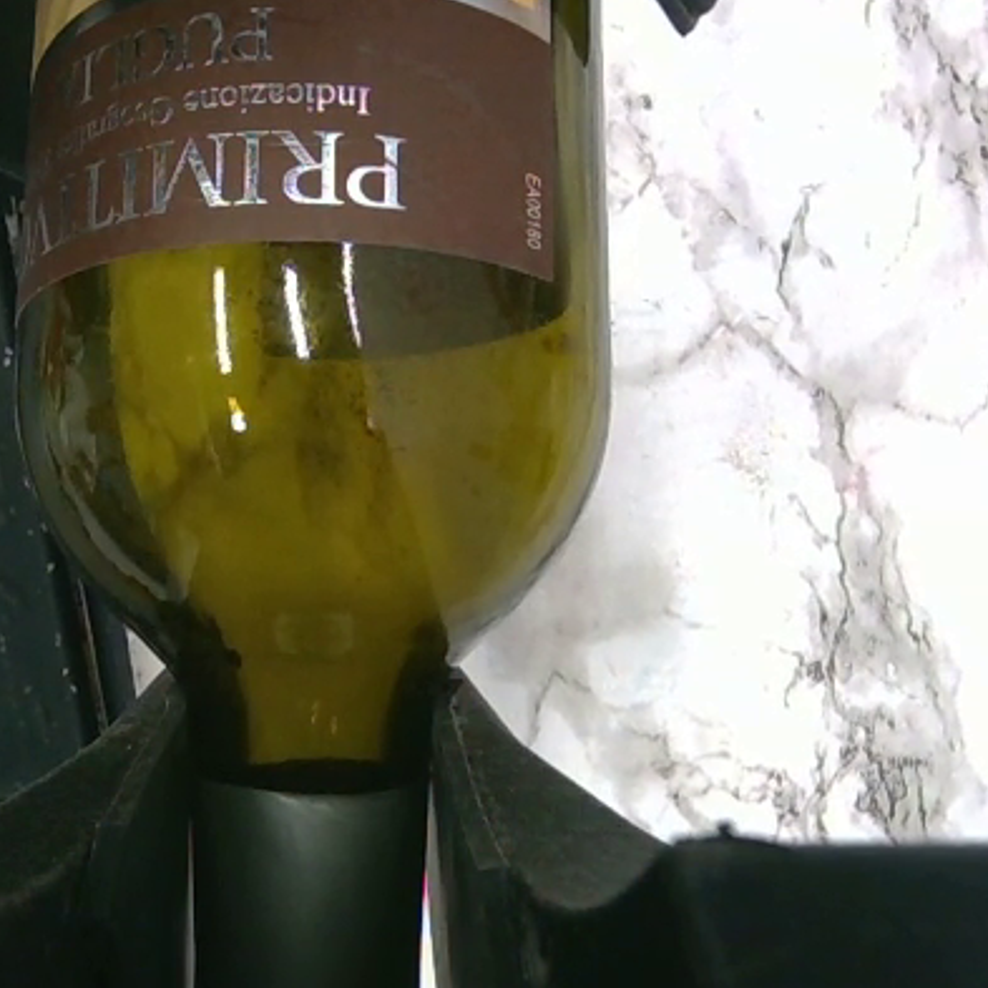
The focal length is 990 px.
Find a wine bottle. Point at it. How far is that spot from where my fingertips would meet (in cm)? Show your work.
Where the fingertips would meet: at (326, 682), depth ≈ 14.9 cm
Wine bottle: at (315, 363), depth ≈ 9.3 cm
Ahead = object depth - fingertip depth = 9.3 - 14.9 = -5.6 cm
Right of the fingertips ≈ 0.1 cm
Down from the fingertips ≈ -3.7 cm
Total distance = √(ahead² + right² + down²) = √((-5.6)² + 0.1² + (-3.7)²) = 6.7 cm
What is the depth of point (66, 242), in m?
0.100
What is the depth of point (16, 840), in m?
0.082
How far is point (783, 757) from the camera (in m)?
0.259
